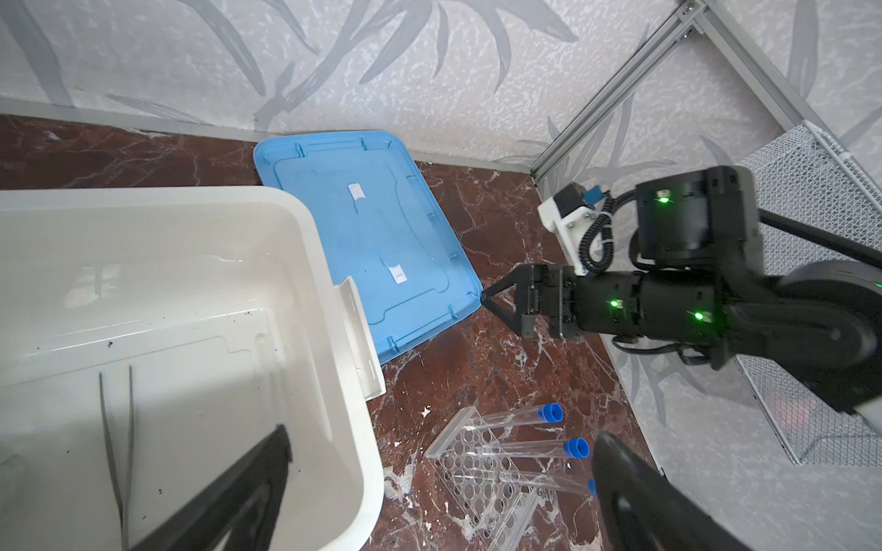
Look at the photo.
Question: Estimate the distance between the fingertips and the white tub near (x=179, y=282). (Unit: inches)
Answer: 10.8 inches

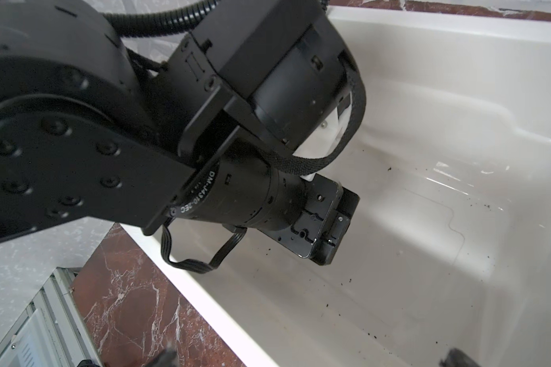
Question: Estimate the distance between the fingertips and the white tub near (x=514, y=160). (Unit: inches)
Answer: 9.3 inches

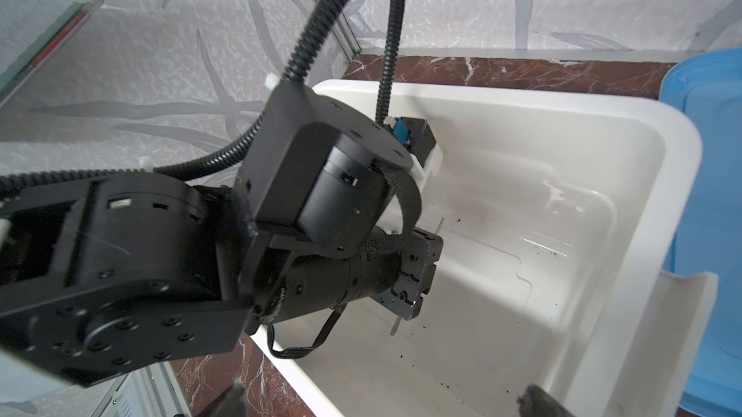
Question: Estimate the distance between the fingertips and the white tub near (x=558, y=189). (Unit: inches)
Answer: 8.7 inches

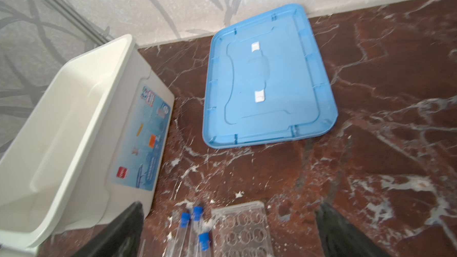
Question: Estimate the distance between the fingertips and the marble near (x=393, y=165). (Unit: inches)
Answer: 10.4 inches

